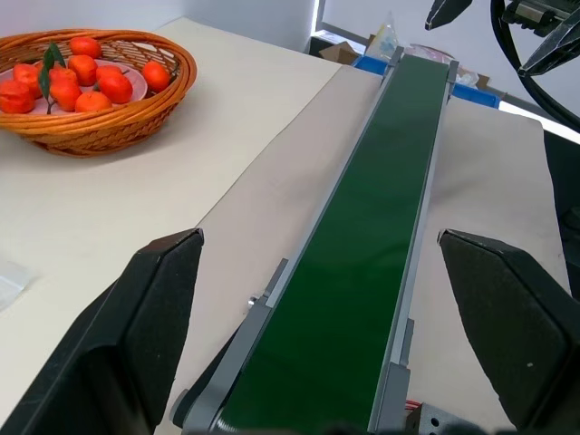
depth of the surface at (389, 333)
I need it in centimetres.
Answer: 21.9 centimetres.
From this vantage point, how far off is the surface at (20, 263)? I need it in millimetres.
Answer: 308 millimetres or so.
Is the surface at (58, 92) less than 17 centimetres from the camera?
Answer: No.
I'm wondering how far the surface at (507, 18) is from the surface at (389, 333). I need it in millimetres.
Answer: 233 millimetres
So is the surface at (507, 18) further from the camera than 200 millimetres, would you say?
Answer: Yes.
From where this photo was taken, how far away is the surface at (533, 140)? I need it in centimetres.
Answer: It's roughly 55.1 centimetres from the lens.
